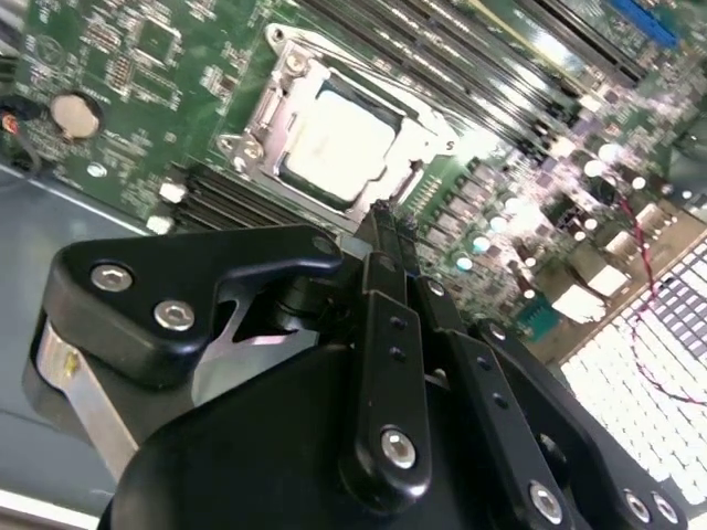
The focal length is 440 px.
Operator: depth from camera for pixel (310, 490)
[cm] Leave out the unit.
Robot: 5.9
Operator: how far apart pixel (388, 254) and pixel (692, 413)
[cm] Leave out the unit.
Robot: 14.6
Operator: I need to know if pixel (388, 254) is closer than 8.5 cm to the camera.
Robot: No.
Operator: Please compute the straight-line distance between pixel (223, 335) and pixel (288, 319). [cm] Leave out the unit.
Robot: 1.8
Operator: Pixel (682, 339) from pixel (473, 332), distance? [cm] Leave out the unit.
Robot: 13.6
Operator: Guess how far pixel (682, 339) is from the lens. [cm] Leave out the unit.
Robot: 19.0
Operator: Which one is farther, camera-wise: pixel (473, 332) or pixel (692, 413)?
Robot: pixel (692, 413)
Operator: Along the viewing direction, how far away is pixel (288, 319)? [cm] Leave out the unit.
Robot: 10.8
